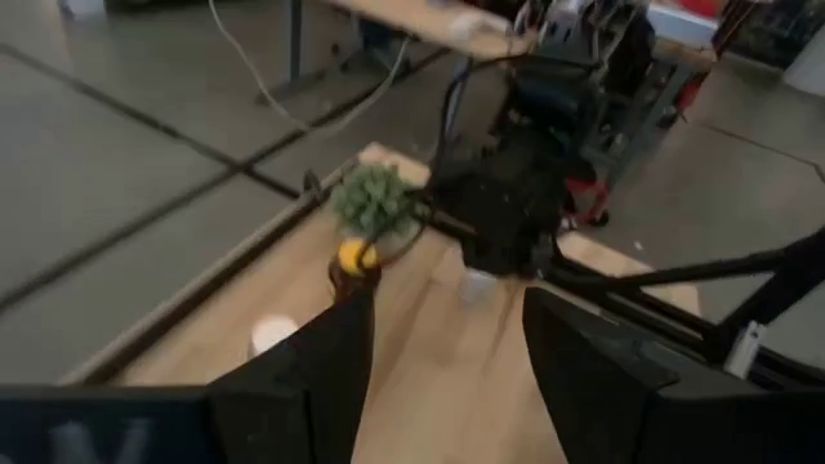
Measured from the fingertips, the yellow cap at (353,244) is 0.447m away.
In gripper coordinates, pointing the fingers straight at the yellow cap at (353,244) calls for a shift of 0.092m left and 0.141m down.
